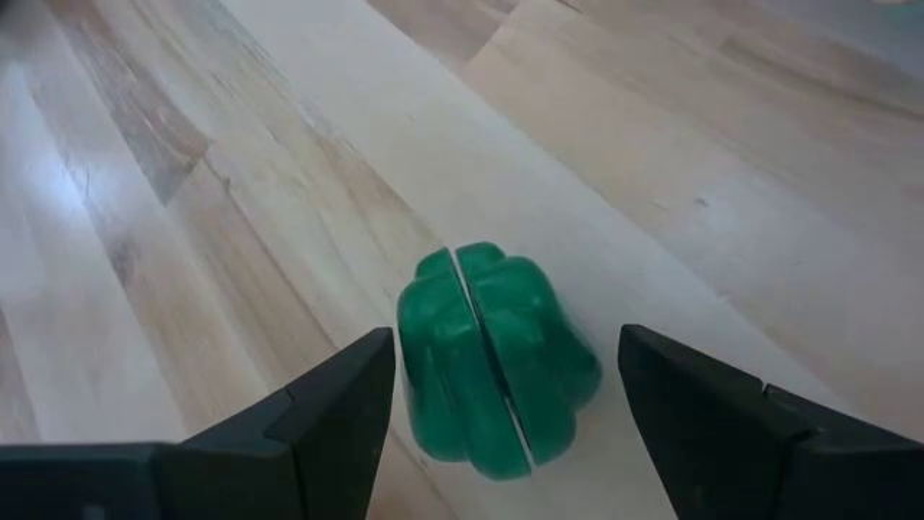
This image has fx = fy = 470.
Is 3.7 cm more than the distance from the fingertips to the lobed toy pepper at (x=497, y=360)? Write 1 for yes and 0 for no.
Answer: 1
